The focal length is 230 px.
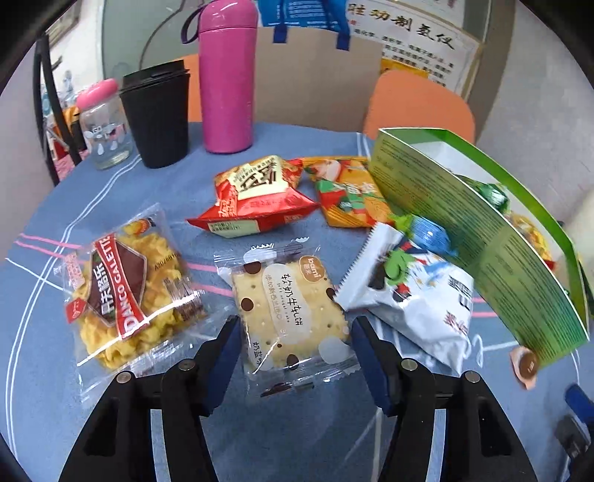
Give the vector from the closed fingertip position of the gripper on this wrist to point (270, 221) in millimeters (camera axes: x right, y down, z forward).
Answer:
(-18, -60, 15)

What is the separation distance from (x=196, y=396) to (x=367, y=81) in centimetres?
75.9

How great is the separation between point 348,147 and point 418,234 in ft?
0.629

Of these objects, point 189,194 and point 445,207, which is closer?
point 445,207

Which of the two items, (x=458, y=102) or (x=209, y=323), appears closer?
(x=209, y=323)

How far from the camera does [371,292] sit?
0.123m

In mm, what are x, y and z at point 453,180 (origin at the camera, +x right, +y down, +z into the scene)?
(120, -62, 139)

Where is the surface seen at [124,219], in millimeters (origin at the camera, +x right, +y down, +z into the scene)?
(-163, -39, 167)

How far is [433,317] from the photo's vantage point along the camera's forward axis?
10.9cm

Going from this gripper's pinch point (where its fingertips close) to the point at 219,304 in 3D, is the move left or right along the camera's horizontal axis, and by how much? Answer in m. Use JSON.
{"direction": "left", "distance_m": 0.048}

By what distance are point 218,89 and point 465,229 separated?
0.270 meters

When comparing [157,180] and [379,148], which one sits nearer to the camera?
[379,148]

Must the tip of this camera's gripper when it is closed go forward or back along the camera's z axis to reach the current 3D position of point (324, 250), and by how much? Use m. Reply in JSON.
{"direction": "forward", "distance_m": 0.037}

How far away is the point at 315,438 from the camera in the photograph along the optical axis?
90mm

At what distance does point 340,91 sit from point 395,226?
595 millimetres

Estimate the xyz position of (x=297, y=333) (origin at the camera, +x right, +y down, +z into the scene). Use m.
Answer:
(0.000, 0.038, 0.114)

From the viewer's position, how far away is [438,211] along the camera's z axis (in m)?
0.164

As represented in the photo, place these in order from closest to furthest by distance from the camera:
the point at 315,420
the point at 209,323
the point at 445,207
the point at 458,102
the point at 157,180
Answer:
1. the point at 315,420
2. the point at 209,323
3. the point at 445,207
4. the point at 157,180
5. the point at 458,102

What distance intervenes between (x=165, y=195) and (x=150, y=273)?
118mm

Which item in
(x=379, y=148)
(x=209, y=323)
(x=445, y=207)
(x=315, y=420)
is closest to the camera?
(x=315, y=420)

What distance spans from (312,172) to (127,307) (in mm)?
174

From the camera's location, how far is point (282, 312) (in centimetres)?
11.9

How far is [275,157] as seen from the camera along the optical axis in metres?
0.167

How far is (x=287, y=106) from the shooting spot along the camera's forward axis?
1.870 feet

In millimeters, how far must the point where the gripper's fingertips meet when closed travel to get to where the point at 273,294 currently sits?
22

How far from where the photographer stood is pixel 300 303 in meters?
0.123

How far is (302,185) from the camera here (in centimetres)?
21.5
